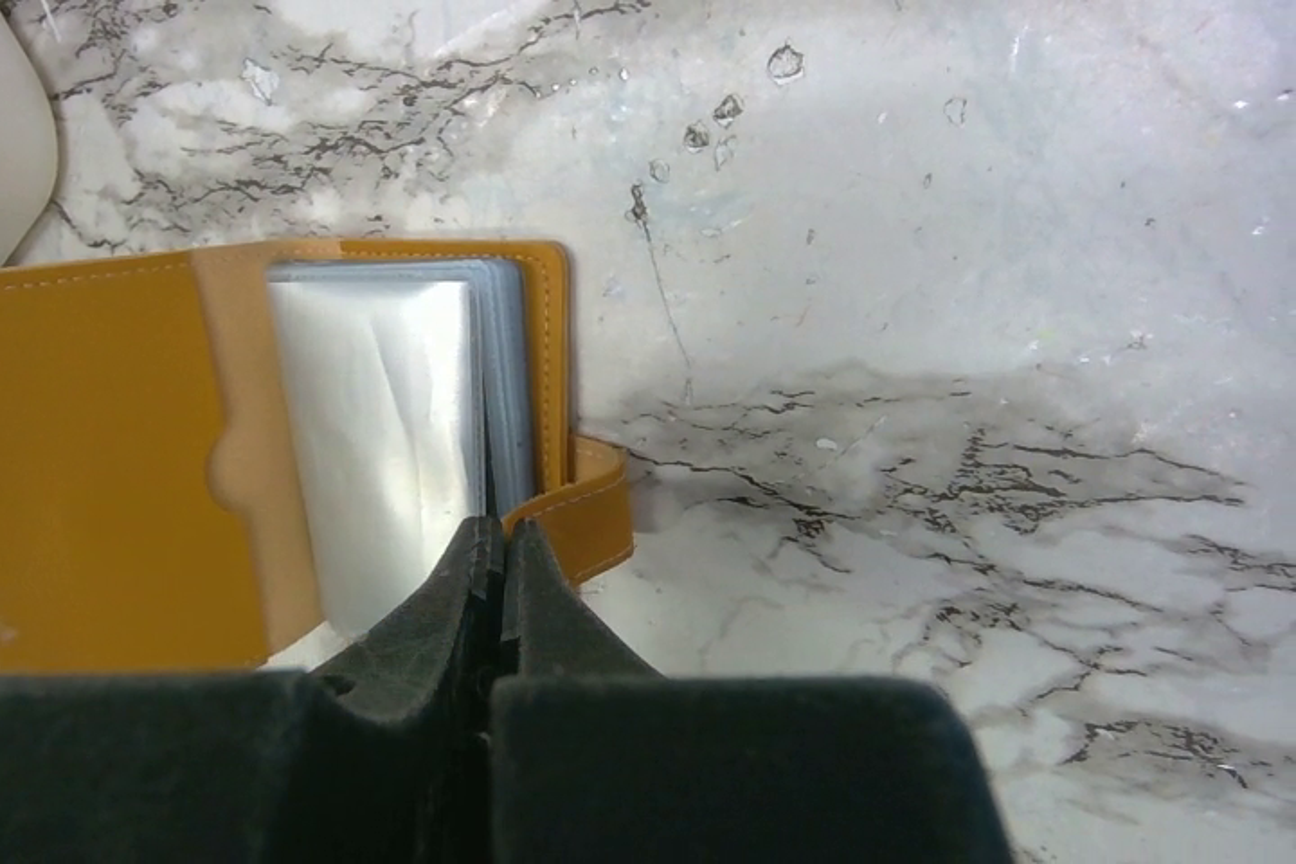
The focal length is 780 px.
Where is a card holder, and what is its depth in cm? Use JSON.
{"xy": [85, 382], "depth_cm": 15.9}
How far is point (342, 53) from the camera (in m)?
0.171
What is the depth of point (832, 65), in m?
0.130
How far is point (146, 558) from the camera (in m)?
0.174
